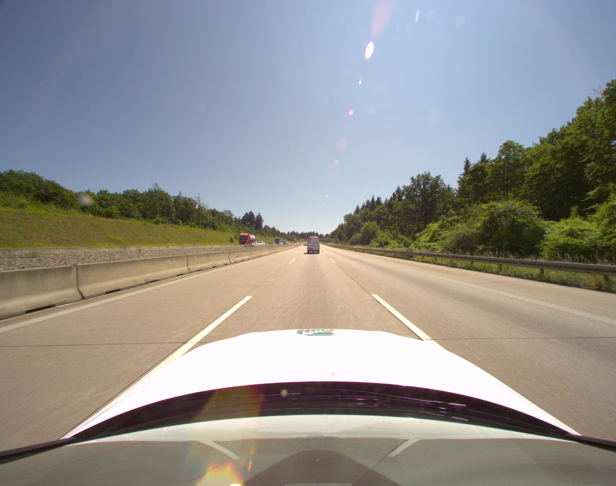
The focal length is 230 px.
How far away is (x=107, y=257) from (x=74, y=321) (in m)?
6.69

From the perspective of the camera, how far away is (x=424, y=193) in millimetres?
55954

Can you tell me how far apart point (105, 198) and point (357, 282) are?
103438mm

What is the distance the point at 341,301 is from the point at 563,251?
42.8 ft

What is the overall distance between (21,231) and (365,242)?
59.8 metres

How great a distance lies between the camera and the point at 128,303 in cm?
624

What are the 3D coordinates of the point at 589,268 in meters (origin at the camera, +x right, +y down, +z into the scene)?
(8.91, 0.86, 7.40)

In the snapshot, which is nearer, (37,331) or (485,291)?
(37,331)

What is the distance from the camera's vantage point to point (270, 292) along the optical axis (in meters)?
7.29

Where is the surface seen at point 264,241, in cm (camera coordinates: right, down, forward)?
(-1315, 5, 6304)

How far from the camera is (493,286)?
7817mm

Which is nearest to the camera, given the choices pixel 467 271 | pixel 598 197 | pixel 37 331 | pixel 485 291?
pixel 37 331

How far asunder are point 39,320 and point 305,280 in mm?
7188

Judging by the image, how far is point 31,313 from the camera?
5.43m

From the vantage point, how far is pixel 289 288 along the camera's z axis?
796 cm

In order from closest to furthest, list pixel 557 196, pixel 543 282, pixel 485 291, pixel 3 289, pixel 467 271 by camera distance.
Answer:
1. pixel 3 289
2. pixel 485 291
3. pixel 543 282
4. pixel 467 271
5. pixel 557 196

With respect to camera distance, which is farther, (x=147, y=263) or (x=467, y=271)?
(x=467, y=271)

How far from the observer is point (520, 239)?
48.2ft

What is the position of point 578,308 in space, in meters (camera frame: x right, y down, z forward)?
(5.87, 1.45, 5.09)

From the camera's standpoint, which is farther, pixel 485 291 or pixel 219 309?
pixel 485 291

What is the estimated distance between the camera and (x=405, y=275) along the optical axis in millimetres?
10598

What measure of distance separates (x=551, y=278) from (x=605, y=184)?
73.5 ft

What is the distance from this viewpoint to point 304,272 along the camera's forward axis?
41.0ft
